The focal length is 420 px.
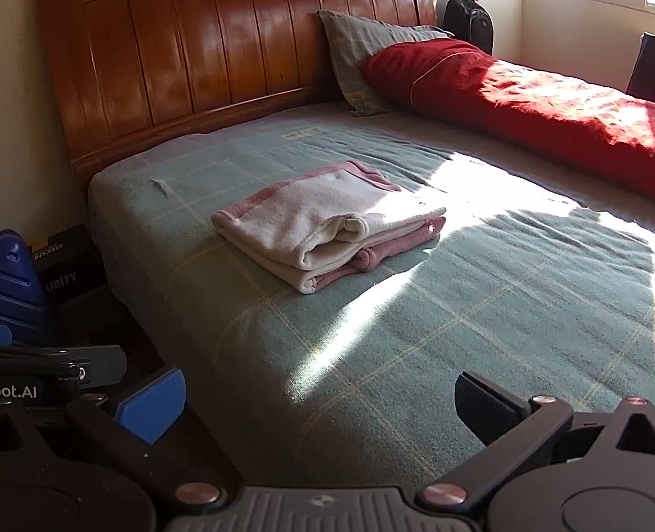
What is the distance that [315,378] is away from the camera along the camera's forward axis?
14.13 inches

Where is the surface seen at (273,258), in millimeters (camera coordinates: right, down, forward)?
(-61, -8, 474)

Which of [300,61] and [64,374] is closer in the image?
[64,374]

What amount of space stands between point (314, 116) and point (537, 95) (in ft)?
2.028

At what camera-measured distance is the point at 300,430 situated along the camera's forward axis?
0.337 metres

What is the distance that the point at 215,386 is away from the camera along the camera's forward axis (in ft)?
1.534

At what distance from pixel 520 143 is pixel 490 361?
2.250ft

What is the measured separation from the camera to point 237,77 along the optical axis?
110.1 cm

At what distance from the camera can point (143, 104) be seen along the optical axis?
0.960 m

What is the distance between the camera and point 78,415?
0.077m

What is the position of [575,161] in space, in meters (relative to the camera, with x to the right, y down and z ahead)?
(0.528, -0.224, 0.761)

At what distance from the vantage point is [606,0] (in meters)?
1.640

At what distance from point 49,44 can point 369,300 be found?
0.970 metres

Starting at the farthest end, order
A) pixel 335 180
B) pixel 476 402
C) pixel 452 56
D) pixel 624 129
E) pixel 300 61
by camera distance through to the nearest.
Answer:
pixel 300 61
pixel 452 56
pixel 624 129
pixel 335 180
pixel 476 402

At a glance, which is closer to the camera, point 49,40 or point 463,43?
point 49,40

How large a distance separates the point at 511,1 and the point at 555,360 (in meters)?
2.498

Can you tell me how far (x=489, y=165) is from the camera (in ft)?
2.558

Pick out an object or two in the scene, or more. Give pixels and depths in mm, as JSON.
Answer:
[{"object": "red quilt", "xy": [588, 125], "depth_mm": 721}, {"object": "green checked bedspread", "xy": [448, 294], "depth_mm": 441}]
